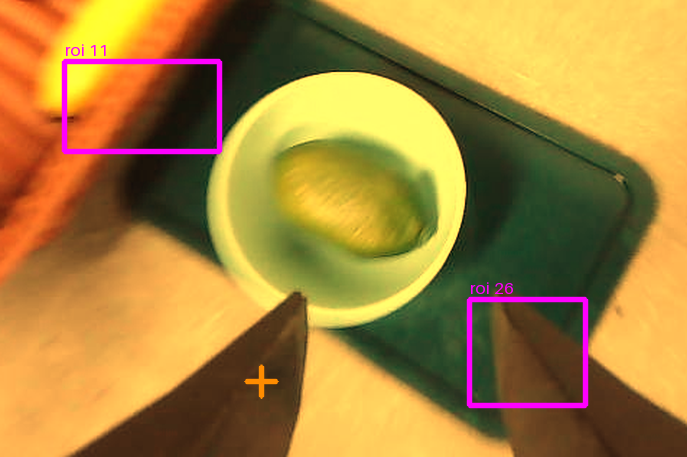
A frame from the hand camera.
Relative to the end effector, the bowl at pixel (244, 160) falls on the left.
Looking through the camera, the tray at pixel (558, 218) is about 13.7 inches away.
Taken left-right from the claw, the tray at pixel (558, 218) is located 3.4 inches right.
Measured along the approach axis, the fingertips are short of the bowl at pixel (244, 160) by 7.9 inches.
